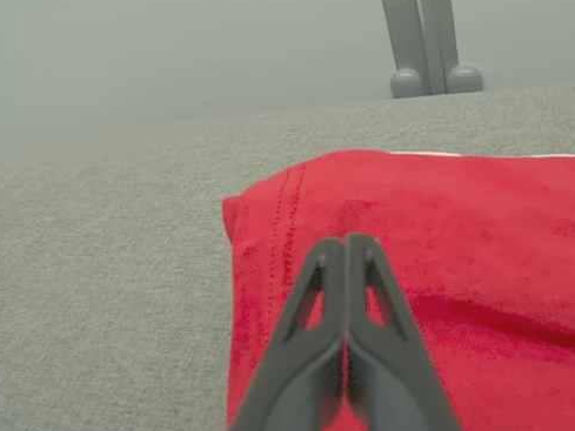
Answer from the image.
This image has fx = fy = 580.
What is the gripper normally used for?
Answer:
It is used to grasp and hold objects.
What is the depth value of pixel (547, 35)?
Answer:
0.60 meters
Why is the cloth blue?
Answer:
The cloth isn't blue; it is red.
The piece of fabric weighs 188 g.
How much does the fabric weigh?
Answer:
188 g
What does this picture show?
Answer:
A grey gripper is in front of a piece of red fabric with a stitched edge, lying on a grey textured surface.
